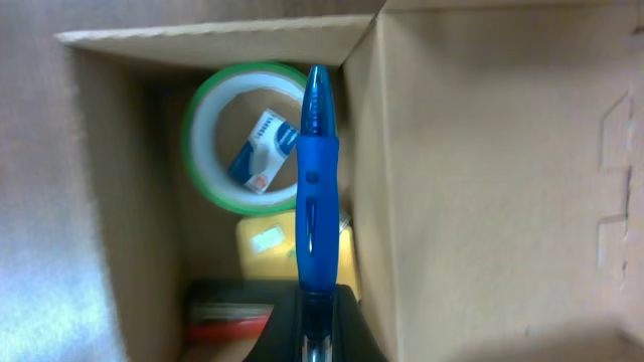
Which is nearer to the camera, would you say: pixel (412,153) or pixel (318,60)?
pixel (412,153)

Give me the range from the camera to pixel (148,102).
around 8.3 inches

What's the distance to pixel (27,32) from the camera position?
around 8.7 inches

Pixel (265,148) closer than 4.2 inches to the lens? Answer yes or no.
no

Find the distance between pixel (38,237) and the camera.
around 9.3 inches

